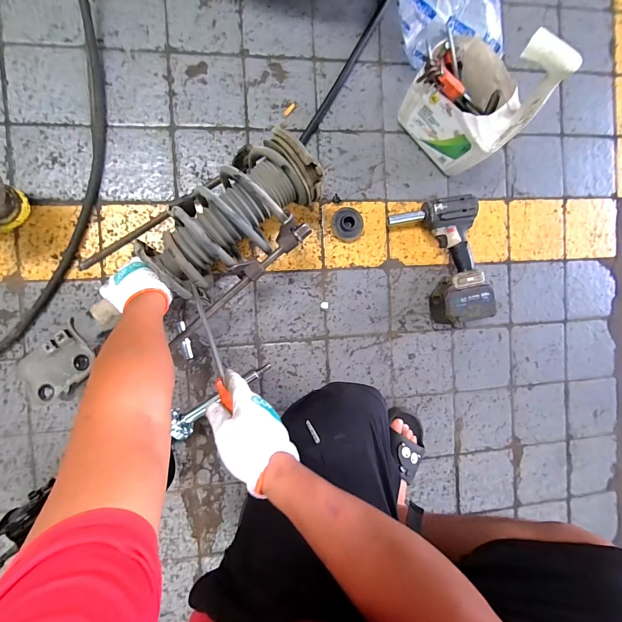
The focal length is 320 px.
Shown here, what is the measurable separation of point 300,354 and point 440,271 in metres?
0.386

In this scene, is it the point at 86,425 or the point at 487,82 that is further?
the point at 487,82

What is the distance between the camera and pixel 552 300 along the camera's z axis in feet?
2.652

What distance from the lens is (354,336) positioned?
2.383 feet

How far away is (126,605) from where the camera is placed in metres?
0.180

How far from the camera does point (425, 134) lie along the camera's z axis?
0.702m

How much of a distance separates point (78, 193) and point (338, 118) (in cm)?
57.0

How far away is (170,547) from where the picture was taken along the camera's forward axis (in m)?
0.686

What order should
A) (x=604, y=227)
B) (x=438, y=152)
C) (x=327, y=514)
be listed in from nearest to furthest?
1. (x=327, y=514)
2. (x=438, y=152)
3. (x=604, y=227)

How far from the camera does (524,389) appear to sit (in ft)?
2.574

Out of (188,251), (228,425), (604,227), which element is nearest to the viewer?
(228,425)

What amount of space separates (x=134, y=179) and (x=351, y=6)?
62.8 centimetres

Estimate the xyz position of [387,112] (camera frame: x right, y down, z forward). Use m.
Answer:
(0.179, -0.463, 0.736)

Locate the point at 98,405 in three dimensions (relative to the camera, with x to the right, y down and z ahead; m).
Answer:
(-0.188, 0.084, 0.280)

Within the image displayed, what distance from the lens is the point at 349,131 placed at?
72.0cm

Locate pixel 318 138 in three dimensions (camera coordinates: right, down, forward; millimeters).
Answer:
(17, -386, 710)

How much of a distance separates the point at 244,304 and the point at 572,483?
3.061 feet

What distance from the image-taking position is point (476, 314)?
2.233 feet

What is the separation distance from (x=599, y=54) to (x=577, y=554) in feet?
3.820

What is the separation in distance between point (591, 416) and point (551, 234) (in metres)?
0.479

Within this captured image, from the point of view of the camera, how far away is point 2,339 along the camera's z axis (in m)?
0.631

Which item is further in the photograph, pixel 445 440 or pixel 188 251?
pixel 445 440
